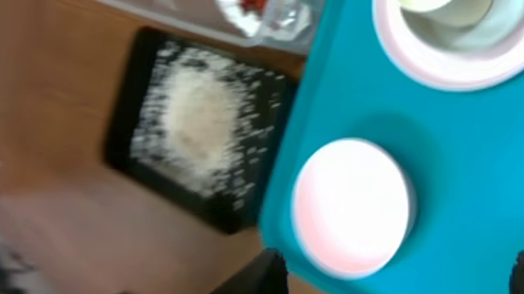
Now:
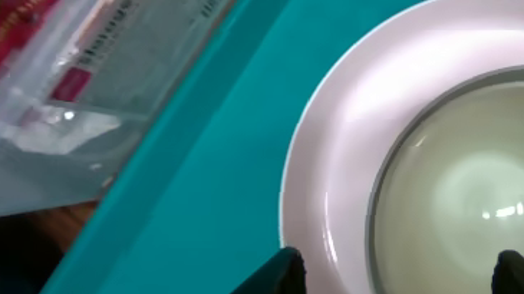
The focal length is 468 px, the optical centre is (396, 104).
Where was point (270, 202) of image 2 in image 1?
[376, 34]
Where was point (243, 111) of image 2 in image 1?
[356, 1]
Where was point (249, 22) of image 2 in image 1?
out of view
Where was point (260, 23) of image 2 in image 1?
out of view
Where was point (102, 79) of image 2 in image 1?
out of view
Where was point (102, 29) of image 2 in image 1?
out of view
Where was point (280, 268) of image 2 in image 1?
on the gripper
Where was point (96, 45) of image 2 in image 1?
out of view
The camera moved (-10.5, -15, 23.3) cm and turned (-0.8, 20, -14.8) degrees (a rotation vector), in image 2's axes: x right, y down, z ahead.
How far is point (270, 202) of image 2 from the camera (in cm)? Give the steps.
Same point in image 1: (376, 34)
Lens distortion: small
With the camera's turn undone = (376, 34) rotated by (0.8, -20, 14.8) degrees = (226, -3)
Disparity in y = -3 - 202 = -205 px
Pixels from centre = -3 - 104 = -107 px
Depth = (focal length × move down - pixels from centre × move ahead) / disparity = (468 × (-15) - (-107) × 23.3) / (-205) = (-7020 - (-2493.1)) / (-205) = -4526.9 / (-205) = 22.1 cm
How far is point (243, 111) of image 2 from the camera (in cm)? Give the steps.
Same point in image 1: (356, 1)
Lens distortion: small
With the camera's turn undone = (356, 1) rotated by (0.8, -20, 14.8) degrees = (213, -45)
Disparity in y = -45 - 111 = -156 px
Pixels from centre = -45 - 104 = -149 px
Depth = (focal length × move down - pixels from centre × move ahead) / disparity = (468 × (-15) - (-149) × 23.3) / (-156) = (-7020 - (-3471.7)) / (-156) = -3548.3 / (-156) = 22.7 cm
